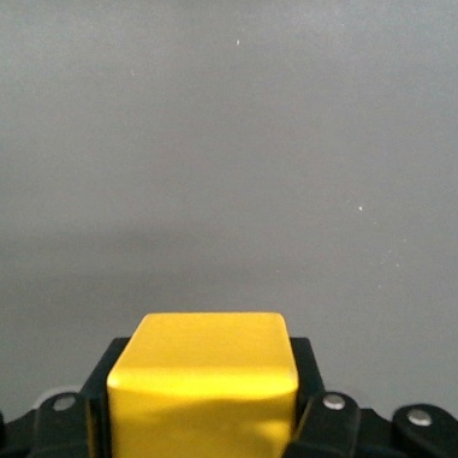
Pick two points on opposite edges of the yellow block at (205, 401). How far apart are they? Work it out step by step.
True size ~ 4.6 cm
Edge pixels: (109, 401), (293, 401)
Apparent size = 293 - 109 = 184 px
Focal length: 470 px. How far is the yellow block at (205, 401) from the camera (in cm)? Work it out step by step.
Distance = focal length * true size / apparent size = 470 * 4.6 / 184 = 11.8 cm
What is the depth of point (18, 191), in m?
0.554
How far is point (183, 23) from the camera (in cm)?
50.3
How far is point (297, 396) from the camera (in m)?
0.119
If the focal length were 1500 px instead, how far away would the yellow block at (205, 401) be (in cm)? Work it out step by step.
Distance = focal length * true size / apparent size = 1500 * 4.6 / 184 = 37.5 cm
